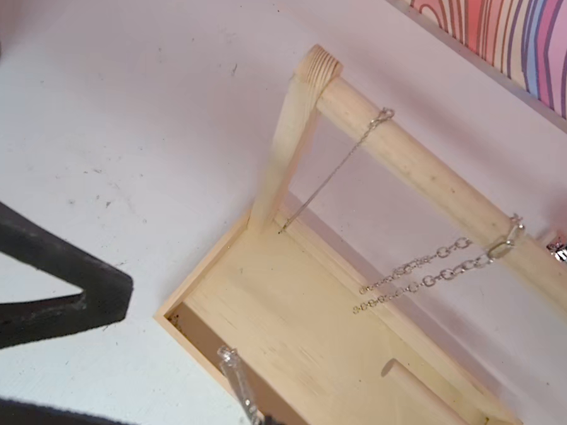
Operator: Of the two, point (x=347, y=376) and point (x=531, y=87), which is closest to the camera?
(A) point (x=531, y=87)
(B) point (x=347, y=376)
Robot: B
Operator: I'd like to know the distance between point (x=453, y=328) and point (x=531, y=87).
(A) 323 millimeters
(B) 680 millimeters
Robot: A
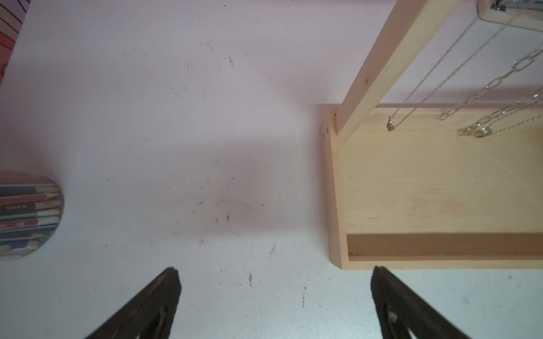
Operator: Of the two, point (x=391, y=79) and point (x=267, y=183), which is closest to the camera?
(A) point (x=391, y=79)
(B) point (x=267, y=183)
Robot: A
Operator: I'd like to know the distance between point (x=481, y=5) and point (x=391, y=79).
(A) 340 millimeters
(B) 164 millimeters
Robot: A
